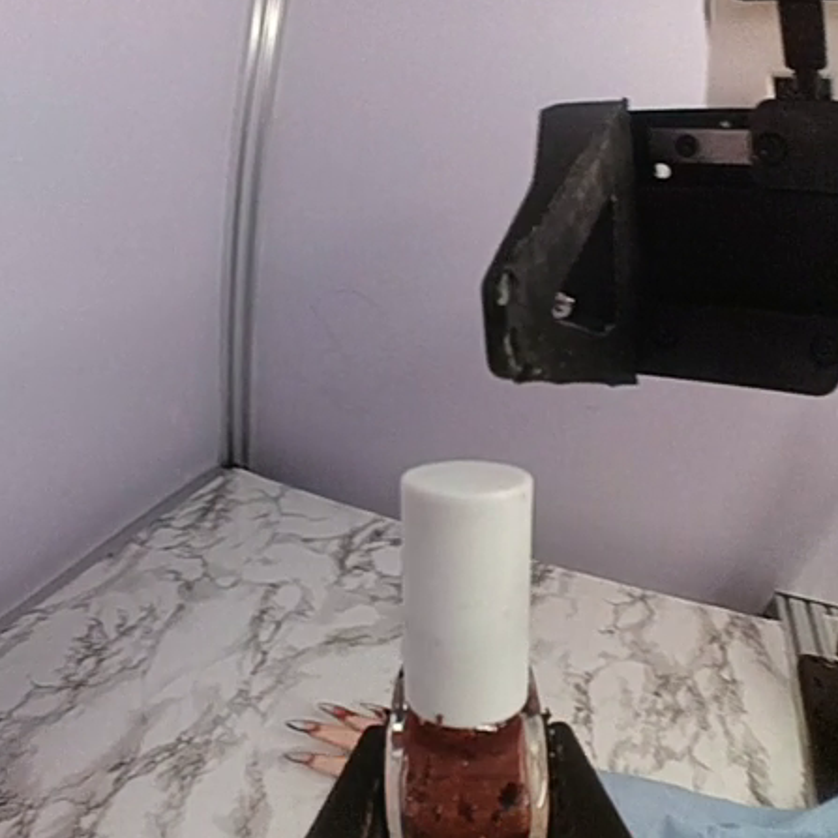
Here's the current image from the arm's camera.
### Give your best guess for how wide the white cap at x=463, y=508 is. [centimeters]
Close to 1.5 cm.

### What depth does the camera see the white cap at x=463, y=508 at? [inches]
The white cap at x=463, y=508 sits about 2.6 in away.

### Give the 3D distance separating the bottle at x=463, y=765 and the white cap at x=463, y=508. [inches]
They're about 1.3 in apart.

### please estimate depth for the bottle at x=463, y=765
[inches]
The bottle at x=463, y=765 sits about 2.7 in away.

